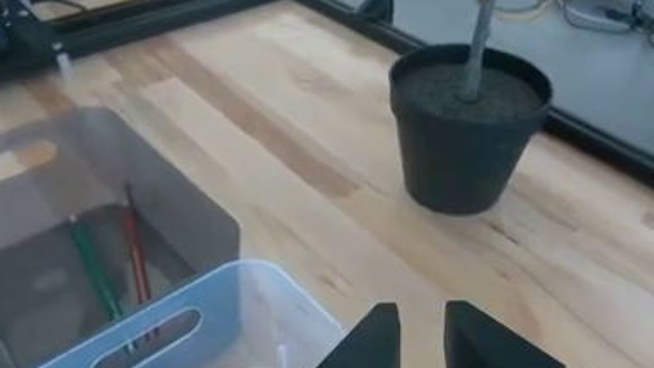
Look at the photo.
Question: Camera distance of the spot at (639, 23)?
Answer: The distance between the lens and the spot at (639, 23) is 285.7 centimeters.

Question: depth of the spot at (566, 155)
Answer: From the viewpoint of this photo, the spot at (566, 155) is 50.2 centimeters away.

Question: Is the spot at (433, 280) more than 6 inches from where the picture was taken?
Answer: yep

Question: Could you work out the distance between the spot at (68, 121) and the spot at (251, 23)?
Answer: The spot at (68, 121) and the spot at (251, 23) are 37.0 centimeters apart.

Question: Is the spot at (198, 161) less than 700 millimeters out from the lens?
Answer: yep

